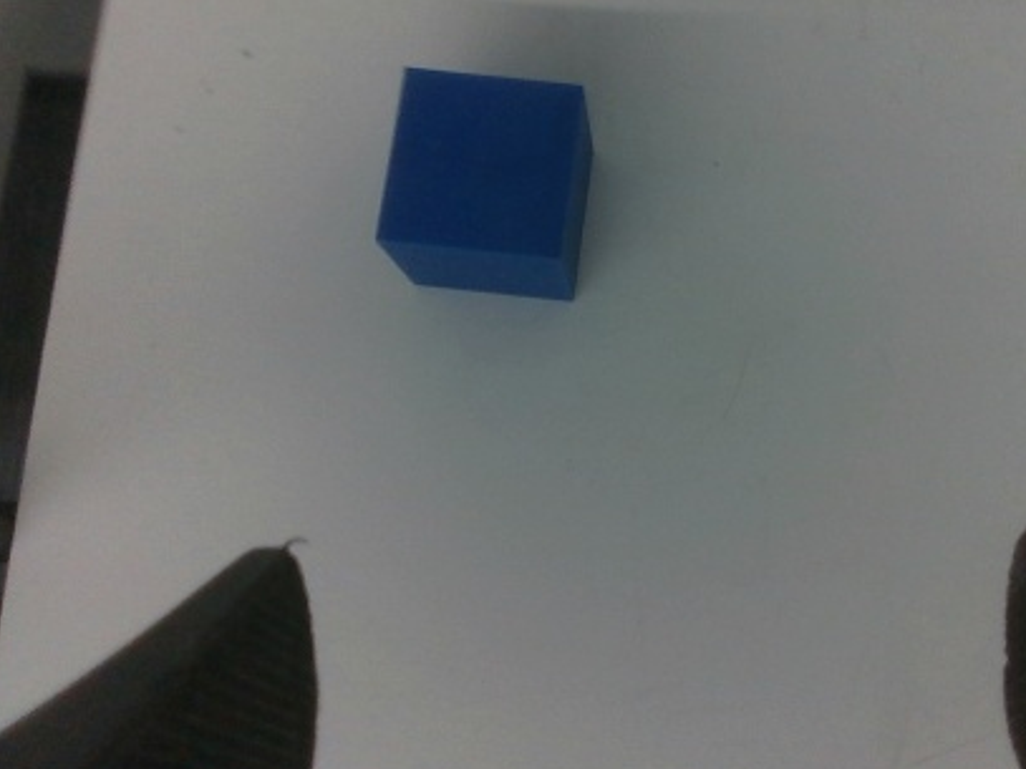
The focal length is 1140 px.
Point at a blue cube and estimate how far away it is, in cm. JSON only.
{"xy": [480, 230], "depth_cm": 29.6}
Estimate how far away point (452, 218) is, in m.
0.297
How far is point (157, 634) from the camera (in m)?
0.097
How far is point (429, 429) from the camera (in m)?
0.338
